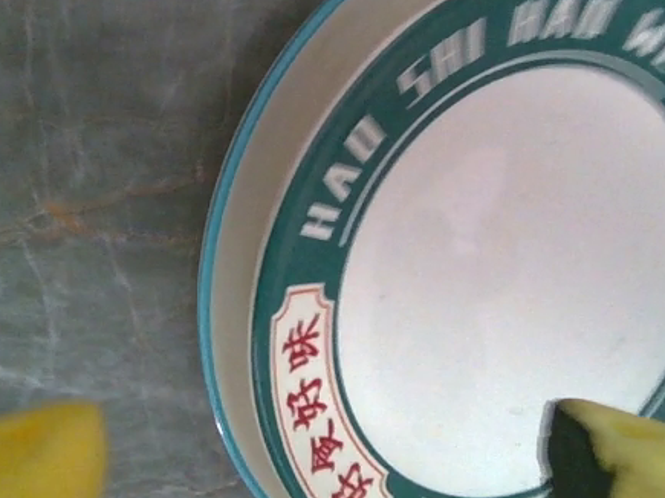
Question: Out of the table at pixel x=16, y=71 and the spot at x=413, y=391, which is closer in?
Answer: the table at pixel x=16, y=71

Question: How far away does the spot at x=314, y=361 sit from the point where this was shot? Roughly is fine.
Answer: 15 centimeters

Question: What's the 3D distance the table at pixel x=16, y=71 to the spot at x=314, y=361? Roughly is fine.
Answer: 10 centimeters

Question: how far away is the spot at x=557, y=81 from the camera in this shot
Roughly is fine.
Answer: 17 centimeters

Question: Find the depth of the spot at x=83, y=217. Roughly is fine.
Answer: 14 centimeters

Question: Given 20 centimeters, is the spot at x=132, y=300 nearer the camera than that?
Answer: yes

